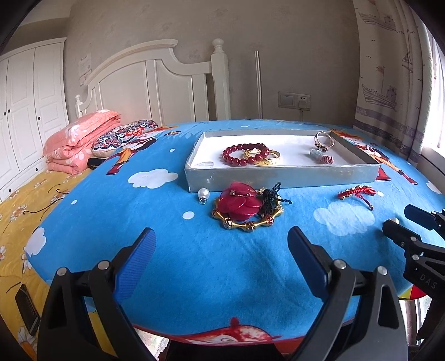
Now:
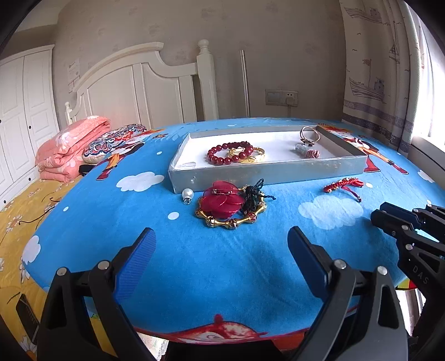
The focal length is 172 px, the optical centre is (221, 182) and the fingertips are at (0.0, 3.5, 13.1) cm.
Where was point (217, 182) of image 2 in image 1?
[235, 183]
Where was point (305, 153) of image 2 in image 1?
[320, 159]
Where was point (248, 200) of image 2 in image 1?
[265, 203]
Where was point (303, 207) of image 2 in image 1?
[318, 213]
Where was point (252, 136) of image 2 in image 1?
[268, 138]
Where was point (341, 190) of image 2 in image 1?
[355, 197]
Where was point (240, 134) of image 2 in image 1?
[255, 136]
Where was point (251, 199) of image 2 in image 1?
[269, 202]
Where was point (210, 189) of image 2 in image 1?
[227, 190]
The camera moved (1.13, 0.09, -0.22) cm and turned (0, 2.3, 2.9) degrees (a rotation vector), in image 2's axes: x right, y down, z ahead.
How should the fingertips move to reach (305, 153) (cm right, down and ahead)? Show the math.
In image 1: (320, 159)
Lens distortion: too large to triangulate
Estimated depth ≈ 26.1 cm
Right of the camera ≈ 14.1 cm
Down from the camera ≈ -4.9 cm
From the fingertips = (right, down, depth) - fingertips = (14.1, -4.9, 26.1) - (0.0, 3.5, 13.1) = (14.1, -8.4, 13.0) cm
Between the fingers? no
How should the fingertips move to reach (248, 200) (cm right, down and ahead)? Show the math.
In image 1: (265, 203)
Lens distortion: small
Corrected for the turn = (265, 203) rotated by (0, -2.3, -2.9) degrees = (259, 201)
Shift in x = 259 - 248 = 11 px
Pixels from centre = 259 - 221 = 38 px
Depth = (focal length * move right - pixels from centre * move ahead) / shift = (172 * 1.13 - 38 * (-0.22)) / 11 = (194.36 - (-8.36)) / 11 = 202.72 / 11 = 18.4 cm
Right of the camera = (x - centre x) * depth / focal length = (248 - 221) * 18.4 / 172 = 2.9 cm
Down from the camera = (y - centre y) * depth / focal length = (200 - 182) * 18.4 / 172 = 1.9 cm
From the fingertips = (right, down, depth) - fingertips = (2.9, 1.9, 18.4) - (0.0, 3.5, 13.1) = (2.9, -1.6, 5.3) cm
Between the fingers? no
